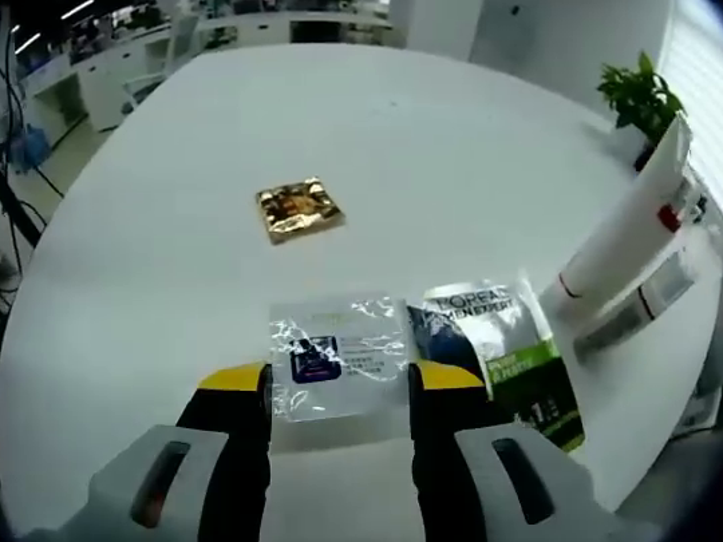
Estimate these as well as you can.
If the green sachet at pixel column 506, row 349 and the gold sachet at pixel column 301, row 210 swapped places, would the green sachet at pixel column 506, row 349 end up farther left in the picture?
yes
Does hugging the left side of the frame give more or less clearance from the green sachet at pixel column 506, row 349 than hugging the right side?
more
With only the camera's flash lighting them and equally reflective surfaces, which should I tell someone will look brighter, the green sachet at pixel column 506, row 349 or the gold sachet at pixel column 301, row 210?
the green sachet
